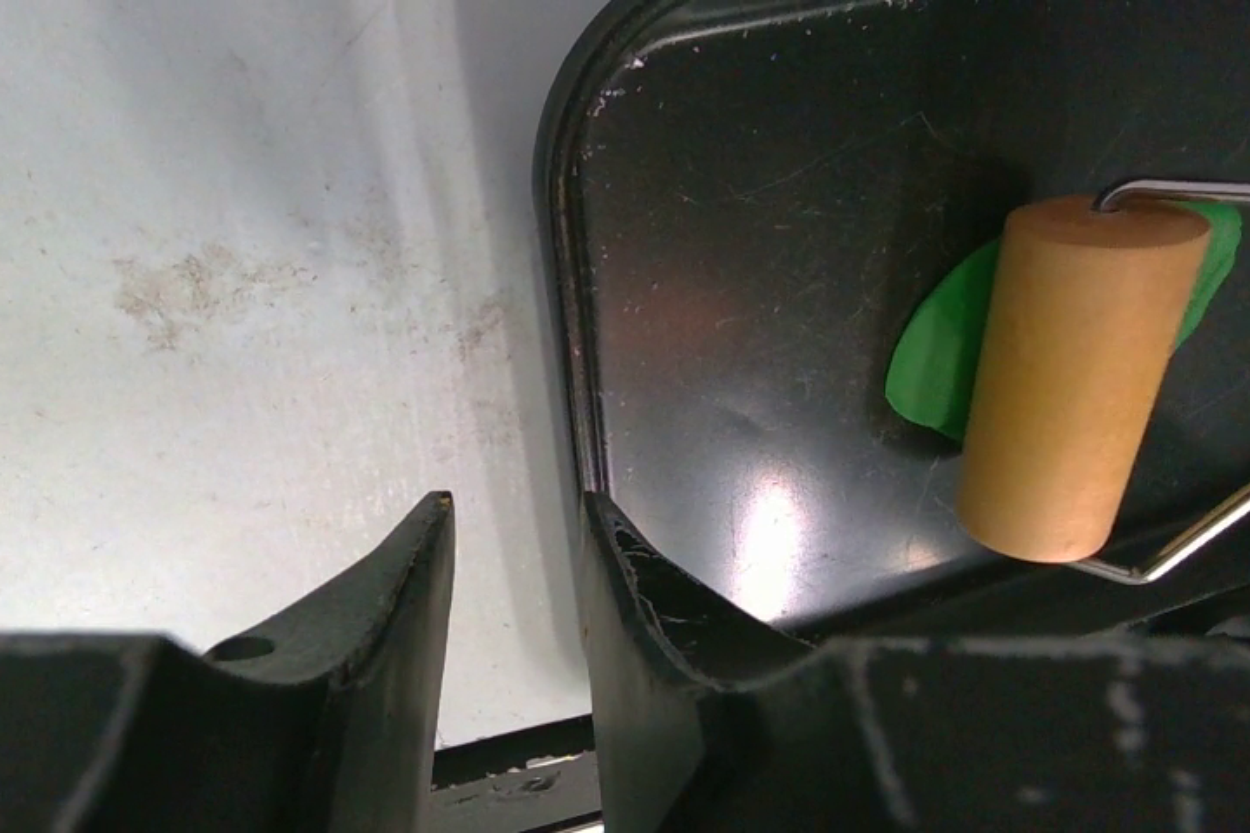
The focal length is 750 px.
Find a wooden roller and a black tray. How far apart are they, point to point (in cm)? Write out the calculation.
Wooden roller: pixel (1098, 269), depth ≈ 17.0 cm
Black tray: pixel (796, 148), depth ≈ 17.5 cm
Offset across the image ≈ 7.4 cm
Depth offset = 17.5 - 17.0 = 0.5 cm
Distance = sqrt(offset across the image^2 + depth offset^2) = sqrt(7.4^2 + 0.5^2) = 7.4 cm
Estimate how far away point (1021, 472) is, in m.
0.20
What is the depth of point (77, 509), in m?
0.17
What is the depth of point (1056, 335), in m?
0.18
